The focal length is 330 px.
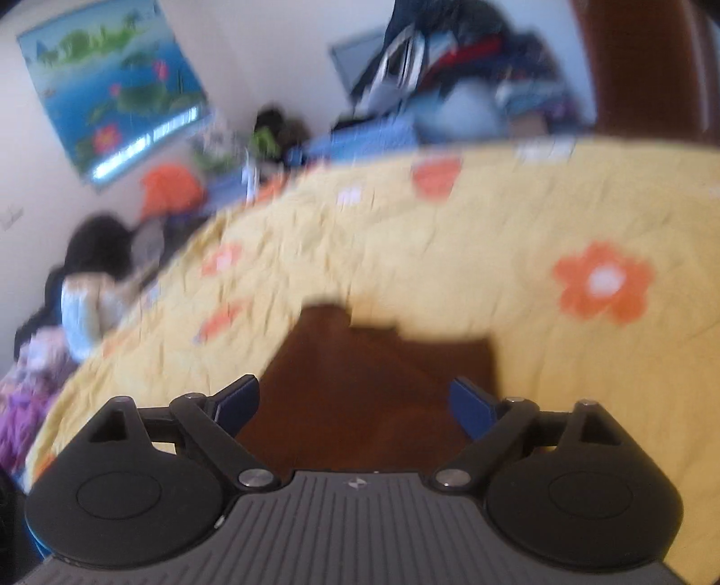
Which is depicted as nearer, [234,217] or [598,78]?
[234,217]

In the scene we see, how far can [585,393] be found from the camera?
0.170 metres

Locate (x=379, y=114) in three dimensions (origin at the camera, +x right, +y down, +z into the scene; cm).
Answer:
(11.9, -104.7, 165.3)

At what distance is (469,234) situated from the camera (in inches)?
13.32

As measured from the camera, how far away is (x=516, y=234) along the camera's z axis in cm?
30.7

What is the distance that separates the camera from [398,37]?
51.57 inches

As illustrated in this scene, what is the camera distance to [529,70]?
4.100ft

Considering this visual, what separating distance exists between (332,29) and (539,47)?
4.615ft

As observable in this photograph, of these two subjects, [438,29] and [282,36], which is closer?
[438,29]

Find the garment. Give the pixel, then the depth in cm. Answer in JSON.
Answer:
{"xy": [378, 383], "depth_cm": 22.7}

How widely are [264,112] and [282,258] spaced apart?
8.484ft

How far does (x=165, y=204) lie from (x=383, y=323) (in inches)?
52.47

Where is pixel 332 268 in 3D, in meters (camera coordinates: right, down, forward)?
(-0.030, -0.040, 0.388)

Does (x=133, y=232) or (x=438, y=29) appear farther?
(x=438, y=29)

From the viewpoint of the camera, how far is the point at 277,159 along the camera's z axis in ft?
3.294

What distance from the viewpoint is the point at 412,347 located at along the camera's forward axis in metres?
0.250

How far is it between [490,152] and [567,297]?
0.353 meters

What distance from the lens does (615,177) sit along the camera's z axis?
0.986 ft
